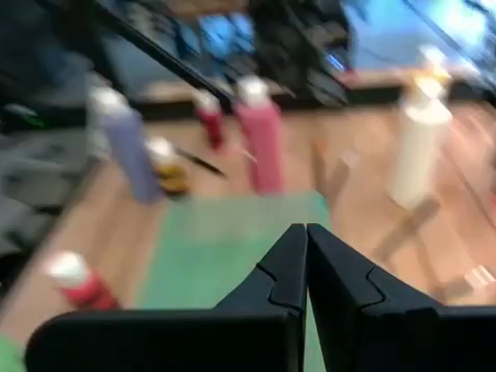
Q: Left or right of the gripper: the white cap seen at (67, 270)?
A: Left, that's it.
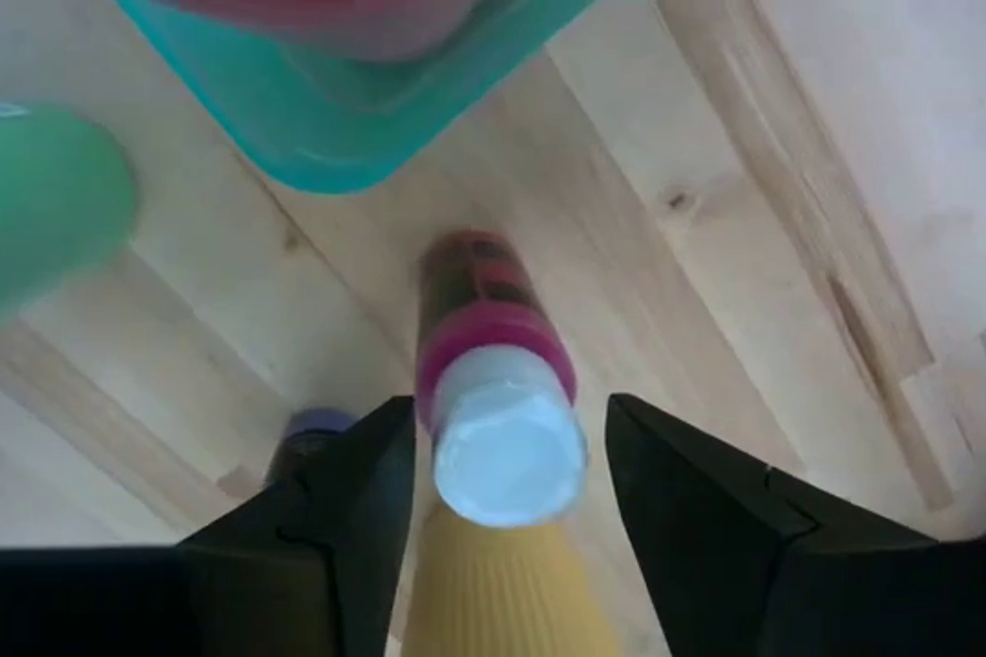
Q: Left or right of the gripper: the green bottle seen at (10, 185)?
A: Left, that's it.
